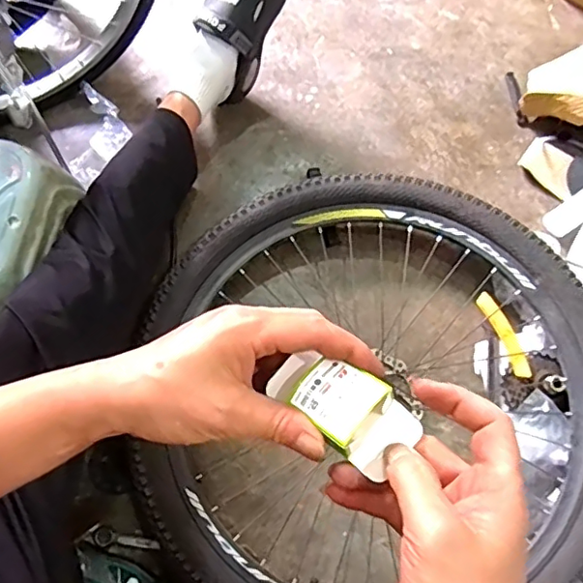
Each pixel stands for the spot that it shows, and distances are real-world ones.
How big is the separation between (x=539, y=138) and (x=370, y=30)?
36.0 centimetres

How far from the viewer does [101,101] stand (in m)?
0.951

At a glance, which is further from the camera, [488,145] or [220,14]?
[488,145]

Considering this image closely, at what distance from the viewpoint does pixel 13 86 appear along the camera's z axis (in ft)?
2.409

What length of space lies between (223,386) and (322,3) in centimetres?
97.8

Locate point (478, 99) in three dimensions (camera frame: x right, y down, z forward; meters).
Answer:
(0.324, -0.334, 1.013)

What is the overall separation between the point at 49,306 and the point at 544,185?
30.64 inches

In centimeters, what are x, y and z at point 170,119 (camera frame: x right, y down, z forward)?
(-17.3, -24.5, 80.7)

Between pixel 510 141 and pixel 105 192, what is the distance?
2.207 ft

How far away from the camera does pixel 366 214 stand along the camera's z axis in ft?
2.797

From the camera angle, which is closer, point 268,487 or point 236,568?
point 236,568

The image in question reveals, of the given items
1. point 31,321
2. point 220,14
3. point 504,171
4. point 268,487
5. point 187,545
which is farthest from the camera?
point 504,171

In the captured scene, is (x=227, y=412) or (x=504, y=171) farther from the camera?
(x=504, y=171)

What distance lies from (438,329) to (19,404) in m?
0.668

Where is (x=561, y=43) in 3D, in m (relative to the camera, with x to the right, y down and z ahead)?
(0.480, -0.442, 1.049)

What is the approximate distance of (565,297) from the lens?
31.27 inches

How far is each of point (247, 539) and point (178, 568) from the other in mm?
113

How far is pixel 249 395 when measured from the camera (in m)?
0.310

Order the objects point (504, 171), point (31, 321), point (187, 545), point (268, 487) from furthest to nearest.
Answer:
point (504, 171) > point (268, 487) > point (187, 545) > point (31, 321)

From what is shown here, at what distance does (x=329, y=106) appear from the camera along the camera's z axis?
3.260 ft

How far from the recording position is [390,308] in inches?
33.66

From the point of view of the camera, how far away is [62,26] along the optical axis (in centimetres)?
100.7

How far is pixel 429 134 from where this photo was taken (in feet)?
3.225
